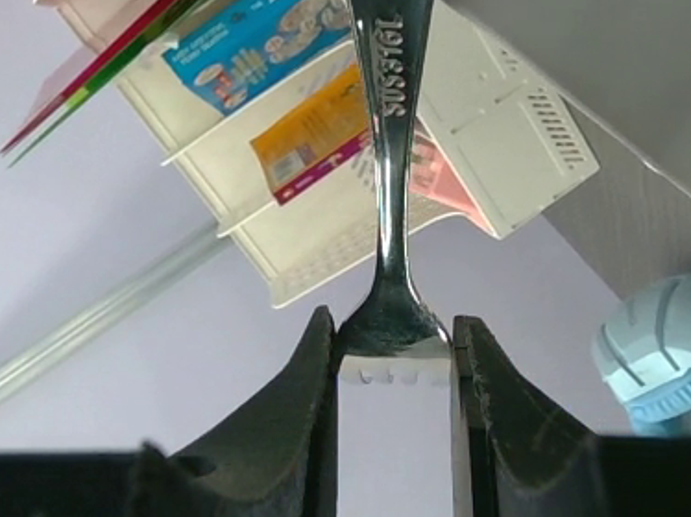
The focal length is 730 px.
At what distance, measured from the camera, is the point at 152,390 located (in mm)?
902

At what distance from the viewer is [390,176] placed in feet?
0.39

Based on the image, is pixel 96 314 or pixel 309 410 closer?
pixel 309 410

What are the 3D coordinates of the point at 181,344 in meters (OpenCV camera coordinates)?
(-0.196, 0.104, 0.913)

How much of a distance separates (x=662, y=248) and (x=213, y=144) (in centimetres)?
41.6

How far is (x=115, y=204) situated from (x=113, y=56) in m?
0.44

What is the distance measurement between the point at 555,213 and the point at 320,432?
65.5cm

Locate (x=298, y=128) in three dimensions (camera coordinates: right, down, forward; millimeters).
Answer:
(-38, -109, 611)

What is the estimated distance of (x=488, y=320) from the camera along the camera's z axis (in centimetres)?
74.9

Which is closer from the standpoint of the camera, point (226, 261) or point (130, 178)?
point (130, 178)

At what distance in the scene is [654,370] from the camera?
1.289ft

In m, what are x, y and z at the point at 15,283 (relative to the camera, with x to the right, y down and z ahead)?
(-0.385, 0.028, 0.898)

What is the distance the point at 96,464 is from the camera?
0.124 ft

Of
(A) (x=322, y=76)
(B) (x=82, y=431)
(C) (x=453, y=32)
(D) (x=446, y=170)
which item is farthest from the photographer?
(B) (x=82, y=431)

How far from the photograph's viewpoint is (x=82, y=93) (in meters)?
0.47

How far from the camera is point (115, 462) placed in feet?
0.13

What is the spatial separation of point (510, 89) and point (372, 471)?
423 millimetres

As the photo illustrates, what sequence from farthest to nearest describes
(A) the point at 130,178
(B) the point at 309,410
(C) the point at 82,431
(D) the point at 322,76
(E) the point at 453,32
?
(C) the point at 82,431
(A) the point at 130,178
(D) the point at 322,76
(E) the point at 453,32
(B) the point at 309,410

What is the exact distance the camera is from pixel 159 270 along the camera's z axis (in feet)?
3.17

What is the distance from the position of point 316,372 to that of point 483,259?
2.273ft

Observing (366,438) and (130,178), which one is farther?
(130,178)

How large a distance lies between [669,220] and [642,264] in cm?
11.9

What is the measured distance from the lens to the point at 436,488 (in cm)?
69.5
